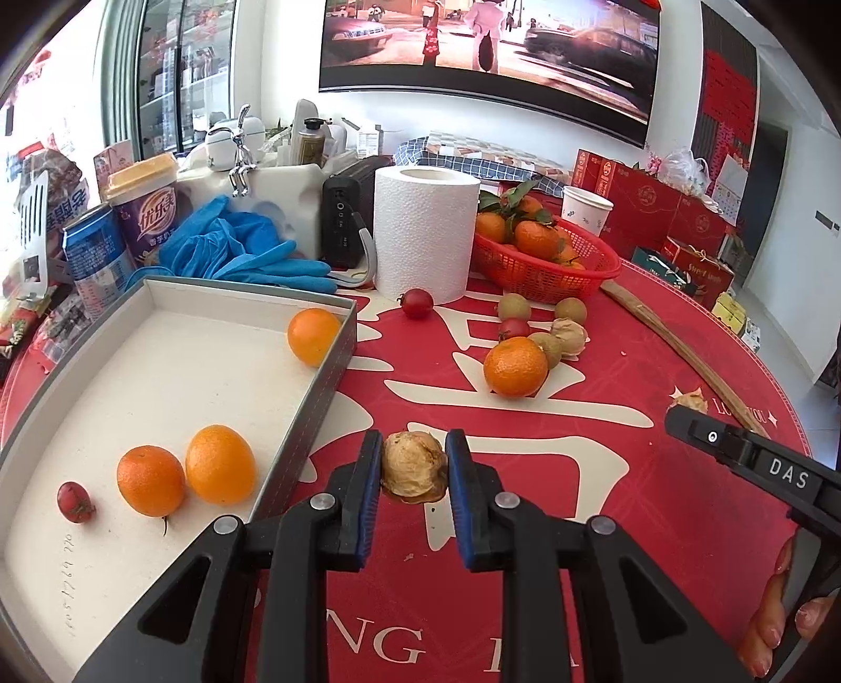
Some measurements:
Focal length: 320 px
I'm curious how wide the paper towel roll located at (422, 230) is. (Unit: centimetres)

7.5 cm

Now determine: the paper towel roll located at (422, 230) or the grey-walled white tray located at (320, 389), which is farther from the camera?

the paper towel roll

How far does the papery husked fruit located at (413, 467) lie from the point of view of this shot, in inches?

3.9 in

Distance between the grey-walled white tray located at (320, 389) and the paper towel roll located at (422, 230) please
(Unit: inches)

5.1 in

